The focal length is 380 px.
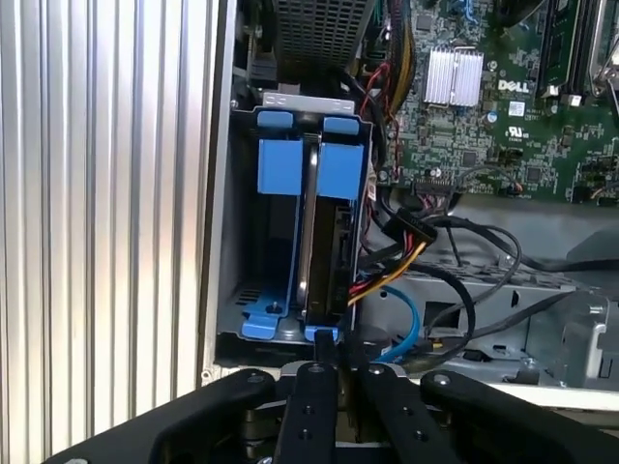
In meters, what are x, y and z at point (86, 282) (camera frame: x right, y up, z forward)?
(-0.209, -0.043, 0.354)

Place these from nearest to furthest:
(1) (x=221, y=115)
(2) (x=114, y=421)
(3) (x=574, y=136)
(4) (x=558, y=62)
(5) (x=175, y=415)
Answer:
(5) (x=175, y=415)
(1) (x=221, y=115)
(4) (x=558, y=62)
(3) (x=574, y=136)
(2) (x=114, y=421)

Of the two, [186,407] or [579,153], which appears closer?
[186,407]

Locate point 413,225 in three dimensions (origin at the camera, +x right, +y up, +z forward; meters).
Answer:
(0.051, 0.005, 0.189)

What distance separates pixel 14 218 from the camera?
0.347 metres

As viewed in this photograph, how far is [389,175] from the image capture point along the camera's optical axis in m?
0.325

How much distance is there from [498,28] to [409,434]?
0.346 metres

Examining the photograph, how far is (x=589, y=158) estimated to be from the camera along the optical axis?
1.079 feet

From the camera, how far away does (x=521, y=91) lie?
32.0 cm

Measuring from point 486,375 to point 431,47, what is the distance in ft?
0.819

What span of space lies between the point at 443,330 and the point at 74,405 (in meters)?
0.352

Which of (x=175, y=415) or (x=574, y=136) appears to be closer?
(x=175, y=415)

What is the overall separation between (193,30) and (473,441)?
0.365 m

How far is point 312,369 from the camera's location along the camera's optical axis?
115 millimetres

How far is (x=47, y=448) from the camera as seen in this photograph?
1.215 ft

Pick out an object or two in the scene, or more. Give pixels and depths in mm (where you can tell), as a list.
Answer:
- silver heatsink (455, 76): 312 mm
- disk (324, 243): 196 mm
- blue cable (415, 324)

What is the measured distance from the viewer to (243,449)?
0.104m

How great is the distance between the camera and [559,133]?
32.5 cm
